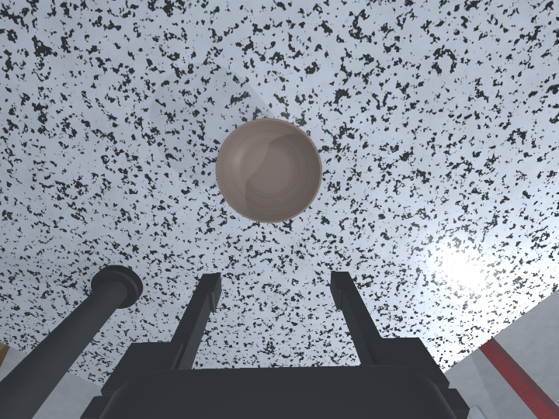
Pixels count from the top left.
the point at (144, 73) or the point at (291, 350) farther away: the point at (291, 350)
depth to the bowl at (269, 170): 41.8 centimeters
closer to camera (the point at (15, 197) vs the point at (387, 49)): the point at (387, 49)
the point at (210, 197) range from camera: 44.0 centimeters
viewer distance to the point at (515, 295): 50.4 centimeters
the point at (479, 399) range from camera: 157.6 centimeters
